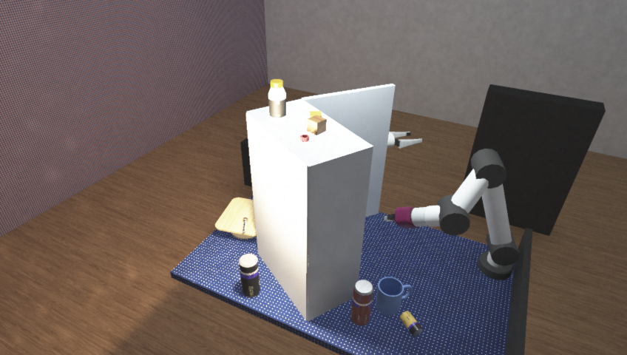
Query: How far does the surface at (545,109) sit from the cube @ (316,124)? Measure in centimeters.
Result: 190 centimetres
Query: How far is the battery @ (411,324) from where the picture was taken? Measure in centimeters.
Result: 109 centimetres
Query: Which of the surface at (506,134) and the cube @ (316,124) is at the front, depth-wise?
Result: the cube @ (316,124)
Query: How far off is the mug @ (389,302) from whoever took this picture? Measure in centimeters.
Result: 112 centimetres
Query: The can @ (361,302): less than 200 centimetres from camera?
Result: yes
